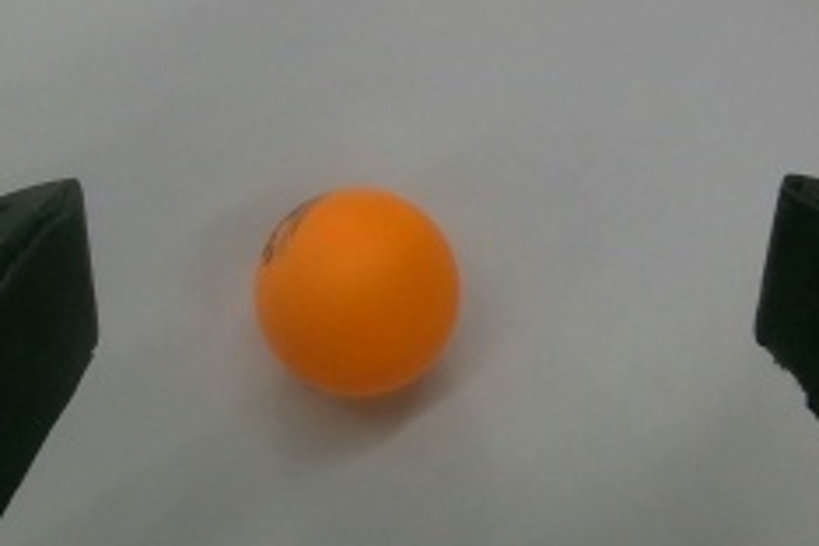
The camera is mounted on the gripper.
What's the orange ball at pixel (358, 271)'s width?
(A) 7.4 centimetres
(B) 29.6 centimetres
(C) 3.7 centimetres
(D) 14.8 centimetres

C

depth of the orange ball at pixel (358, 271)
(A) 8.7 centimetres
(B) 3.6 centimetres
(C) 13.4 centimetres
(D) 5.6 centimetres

C

